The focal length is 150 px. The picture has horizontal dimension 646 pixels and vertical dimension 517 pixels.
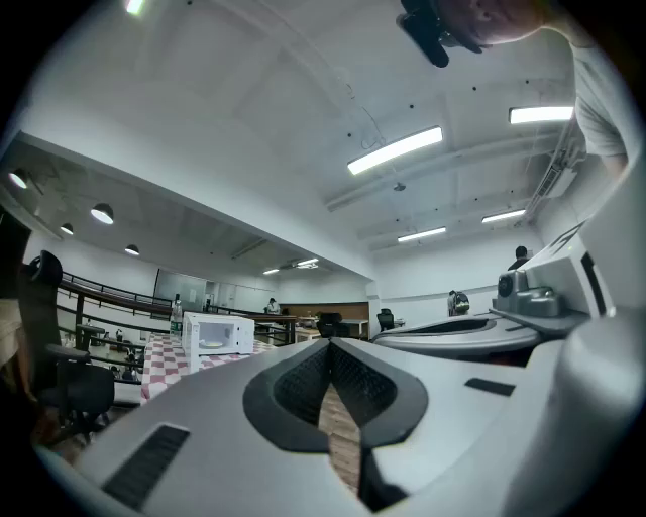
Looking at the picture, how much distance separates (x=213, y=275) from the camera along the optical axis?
529.3 cm

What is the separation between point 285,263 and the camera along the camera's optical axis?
20.636 feet

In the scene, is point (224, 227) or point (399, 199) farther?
point (224, 227)

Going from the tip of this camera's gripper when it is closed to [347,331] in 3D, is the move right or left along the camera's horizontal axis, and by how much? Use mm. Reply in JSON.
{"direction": "right", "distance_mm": 300}

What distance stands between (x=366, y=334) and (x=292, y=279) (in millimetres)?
3750

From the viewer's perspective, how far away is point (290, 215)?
2.553 m

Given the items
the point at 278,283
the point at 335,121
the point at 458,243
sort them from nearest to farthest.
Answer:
1. the point at 335,121
2. the point at 458,243
3. the point at 278,283

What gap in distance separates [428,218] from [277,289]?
617.9cm

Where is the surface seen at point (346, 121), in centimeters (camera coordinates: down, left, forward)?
(-216.8, -34.4, 184.7)

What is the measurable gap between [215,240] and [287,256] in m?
2.883

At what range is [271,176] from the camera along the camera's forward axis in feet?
7.636

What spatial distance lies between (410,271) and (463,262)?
1.708 meters

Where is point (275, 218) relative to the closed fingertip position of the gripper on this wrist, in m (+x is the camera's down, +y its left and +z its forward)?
(-0.738, 0.777, 2.165)

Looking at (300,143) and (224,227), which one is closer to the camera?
(300,143)

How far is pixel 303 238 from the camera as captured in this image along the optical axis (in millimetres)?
2710

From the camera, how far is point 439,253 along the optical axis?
4141 millimetres

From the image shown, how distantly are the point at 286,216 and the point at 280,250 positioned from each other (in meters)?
3.693

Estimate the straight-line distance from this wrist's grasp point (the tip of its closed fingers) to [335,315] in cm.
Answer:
192.1

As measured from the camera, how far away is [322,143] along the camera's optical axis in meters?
2.239

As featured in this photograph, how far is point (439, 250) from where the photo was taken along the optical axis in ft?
13.641

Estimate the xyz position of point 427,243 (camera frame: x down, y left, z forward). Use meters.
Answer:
(-0.605, -3.369, 4.426)

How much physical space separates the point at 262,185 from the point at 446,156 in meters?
3.230

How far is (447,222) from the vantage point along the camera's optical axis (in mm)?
3560

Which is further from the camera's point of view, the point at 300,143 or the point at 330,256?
the point at 330,256

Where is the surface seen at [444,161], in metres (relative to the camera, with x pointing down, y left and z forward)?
(-1.887, -2.235, 2.092)

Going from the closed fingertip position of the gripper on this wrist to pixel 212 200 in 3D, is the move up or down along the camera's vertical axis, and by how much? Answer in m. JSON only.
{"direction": "up", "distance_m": 0.797}

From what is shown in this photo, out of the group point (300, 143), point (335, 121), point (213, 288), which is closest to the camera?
point (335, 121)
